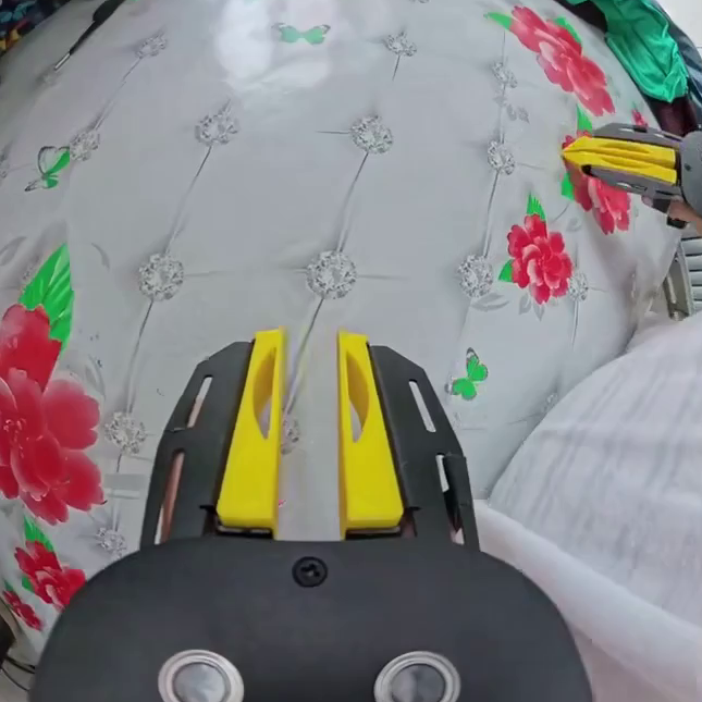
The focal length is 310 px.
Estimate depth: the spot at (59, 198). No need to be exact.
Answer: ~6 inches
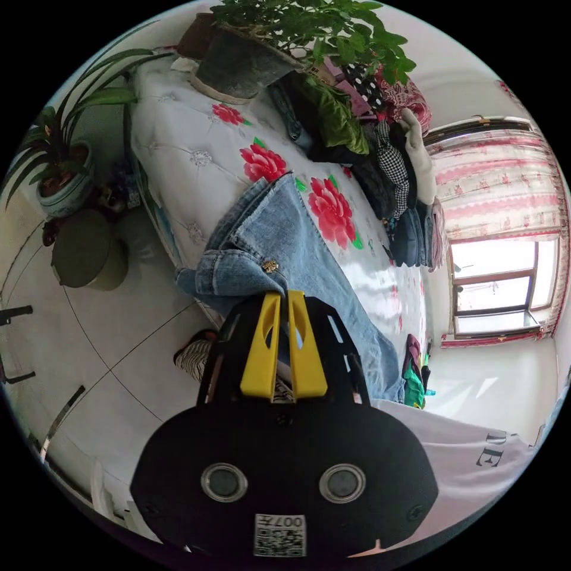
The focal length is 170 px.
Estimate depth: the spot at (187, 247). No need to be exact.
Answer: ~10 inches
